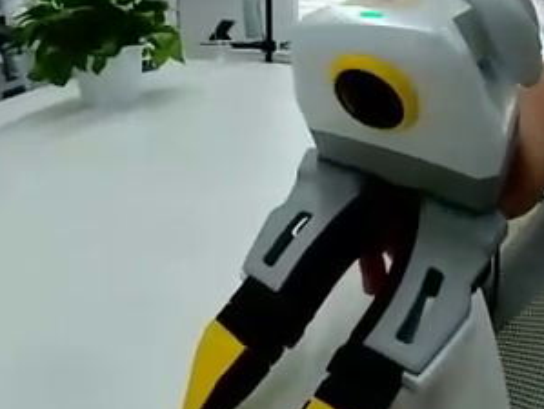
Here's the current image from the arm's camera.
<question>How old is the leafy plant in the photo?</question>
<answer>The photo can't show how old the plant is.</answer>
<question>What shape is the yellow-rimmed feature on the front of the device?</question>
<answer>It is round, like a ring.</answer>
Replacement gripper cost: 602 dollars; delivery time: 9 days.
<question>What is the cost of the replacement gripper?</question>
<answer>The replacement gripper costs 602 dollars.</answer>
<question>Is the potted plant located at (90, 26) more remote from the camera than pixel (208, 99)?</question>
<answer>nope</answer>
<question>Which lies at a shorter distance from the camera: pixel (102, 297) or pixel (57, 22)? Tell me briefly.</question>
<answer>The nearer to the camera, of pixel (102, 297) and pixel (57, 22), is pixel (102, 297).</answer>
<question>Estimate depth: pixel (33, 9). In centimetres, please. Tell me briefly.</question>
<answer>The z-distance from the camera to pixel (33, 9) is 60.5 cm.</answer>
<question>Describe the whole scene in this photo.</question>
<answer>A white and grey gripper-like device with black and yellow fingers is held over a white table, with part of a hand visible behind it. A leafy plant in a white pot stands towards the back of the table.</answer>
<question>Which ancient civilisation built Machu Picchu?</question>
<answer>The Inca</answer>
